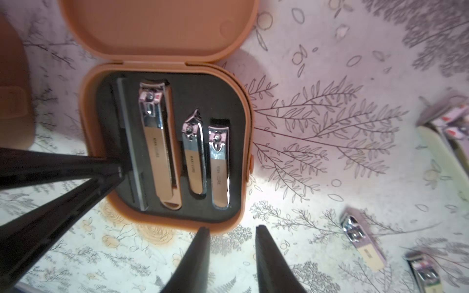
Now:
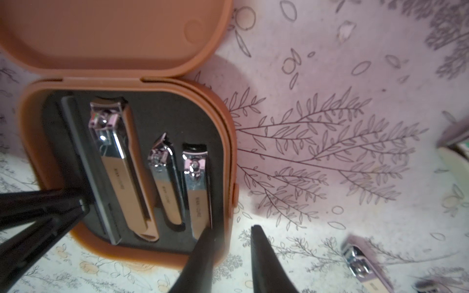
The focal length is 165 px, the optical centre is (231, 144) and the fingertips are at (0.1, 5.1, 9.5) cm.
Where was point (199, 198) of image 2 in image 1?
[219, 167]
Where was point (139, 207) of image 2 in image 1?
[169, 174]
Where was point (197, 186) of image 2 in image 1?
[218, 155]
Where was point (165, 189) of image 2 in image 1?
[192, 158]
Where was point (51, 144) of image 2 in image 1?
[100, 119]
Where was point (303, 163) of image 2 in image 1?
[307, 140]
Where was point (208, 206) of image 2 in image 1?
[227, 176]
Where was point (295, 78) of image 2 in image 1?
[302, 68]
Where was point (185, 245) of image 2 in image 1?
[204, 213]
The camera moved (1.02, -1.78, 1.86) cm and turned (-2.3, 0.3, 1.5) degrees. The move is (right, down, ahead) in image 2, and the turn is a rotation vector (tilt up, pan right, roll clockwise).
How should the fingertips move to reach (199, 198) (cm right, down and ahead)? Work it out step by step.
Same point in image 1: (219, 167)
Lens distortion: small
Without the rotation = (219, 167) rotated by (2.3, -0.3, -1.5) degrees = (219, 161)
Disparity in y = 161 - 198 = -37 px
Pixels from centre = 161 - 144 = 17 px
Depth = (focal length * move down - pixels from centre * move ahead) / disparity = (165 * (-1.78) - 17 * 1.86) / (-37) = (-293.7 - 31.62) / (-37) = -325.32 / (-37) = 8.8 cm
Right of the camera: about -1.7 cm
Down from the camera: about 2.7 cm
From the fingertips = (right, down, depth) - fingertips = (-1.7, 2.7, 8.8) - (0.1, 5.1, 9.5) = (-1.8, -2.4, -0.7) cm
Would closing now pinch that exact spot? no
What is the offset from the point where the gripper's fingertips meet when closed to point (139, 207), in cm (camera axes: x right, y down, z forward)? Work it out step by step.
Same point in image 1: (169, 174)
Lens distortion: small
Without the rotation = (169, 174) rotated by (2.3, -0.3, -1.5) degrees = (169, 169)
Disparity in y = 169 - 207 = -38 px
Pixels from centre = 169 - 144 = 25 px
Depth = (focal length * move down - pixels from centre * move ahead) / disparity = (165 * (-1.78) - 25 * 1.86) / (-38) = (-293.7 - 46.5) / (-38) = -340.2 / (-38) = 9.0 cm
Right of the camera: about -5.0 cm
Down from the camera: about 3.2 cm
From the fingertips = (right, down, depth) - fingertips = (-5.0, 3.2, 9.0) - (0.1, 5.1, 9.5) = (-5.1, -1.9, -0.5) cm
Would closing now pinch that exact spot? no
